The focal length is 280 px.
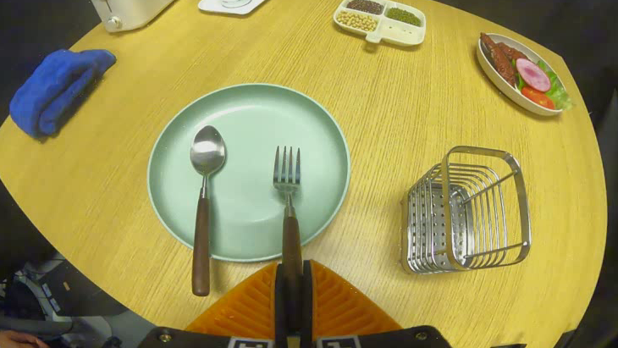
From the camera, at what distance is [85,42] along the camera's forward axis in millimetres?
414

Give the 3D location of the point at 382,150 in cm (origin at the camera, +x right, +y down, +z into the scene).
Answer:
(8.2, -2.9, 30.2)

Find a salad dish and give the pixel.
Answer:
(523, 75)

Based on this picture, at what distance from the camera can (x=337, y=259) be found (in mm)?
249

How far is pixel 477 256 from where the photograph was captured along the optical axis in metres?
0.236

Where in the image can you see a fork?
(288, 196)

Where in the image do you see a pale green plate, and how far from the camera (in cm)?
[248, 119], 30.8 cm

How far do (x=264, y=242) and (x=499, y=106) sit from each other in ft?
1.272

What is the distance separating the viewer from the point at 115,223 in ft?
0.828

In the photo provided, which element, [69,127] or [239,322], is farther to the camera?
[69,127]

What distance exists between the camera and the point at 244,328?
8.4cm

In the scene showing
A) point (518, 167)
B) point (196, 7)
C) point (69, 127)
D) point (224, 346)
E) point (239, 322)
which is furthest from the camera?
point (196, 7)

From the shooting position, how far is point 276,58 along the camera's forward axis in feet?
1.201

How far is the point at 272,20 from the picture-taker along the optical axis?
41.5 cm

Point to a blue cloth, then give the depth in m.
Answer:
[57,89], 0.268 m

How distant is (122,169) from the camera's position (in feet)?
0.925

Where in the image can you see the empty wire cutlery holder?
[466,211]

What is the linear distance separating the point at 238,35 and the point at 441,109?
34.1cm

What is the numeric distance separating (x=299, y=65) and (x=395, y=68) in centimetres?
14.1

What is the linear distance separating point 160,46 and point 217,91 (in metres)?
0.231

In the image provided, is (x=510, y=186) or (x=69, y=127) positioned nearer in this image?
(x=510, y=186)

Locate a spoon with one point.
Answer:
[204,196]

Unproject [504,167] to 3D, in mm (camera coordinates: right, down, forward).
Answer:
(250, -5, 291)
